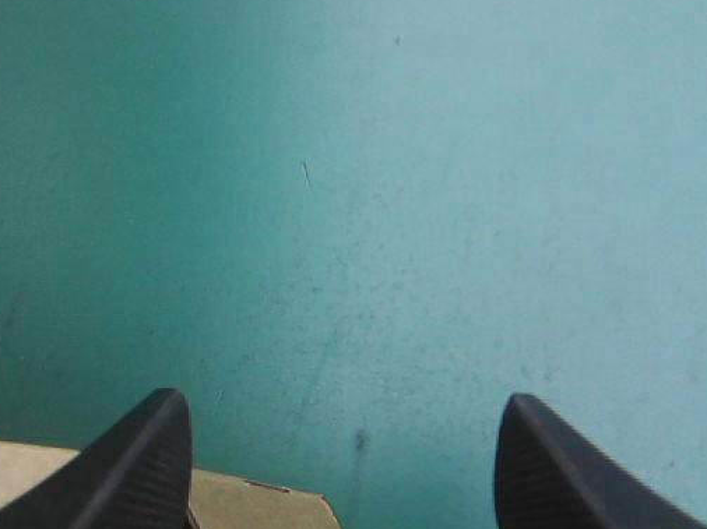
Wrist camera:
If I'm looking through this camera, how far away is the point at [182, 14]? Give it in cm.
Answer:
About 40.5 cm.
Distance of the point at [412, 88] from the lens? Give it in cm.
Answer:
About 37.0 cm.
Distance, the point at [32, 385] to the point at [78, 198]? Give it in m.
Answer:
About 0.102 m.
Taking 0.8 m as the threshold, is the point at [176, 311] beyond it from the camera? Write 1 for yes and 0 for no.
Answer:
0
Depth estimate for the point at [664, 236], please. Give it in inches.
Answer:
About 12.9 in.
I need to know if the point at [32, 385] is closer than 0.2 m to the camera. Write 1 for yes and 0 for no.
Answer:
0
